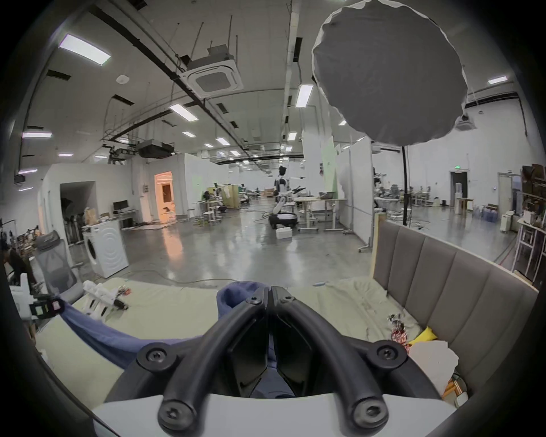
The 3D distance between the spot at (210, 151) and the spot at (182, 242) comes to 5.33 meters.
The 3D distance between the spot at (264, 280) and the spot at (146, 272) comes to 1.83 meters.
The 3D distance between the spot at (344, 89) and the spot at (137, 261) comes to 3.62 meters.
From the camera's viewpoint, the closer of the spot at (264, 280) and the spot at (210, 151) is the spot at (264, 280).
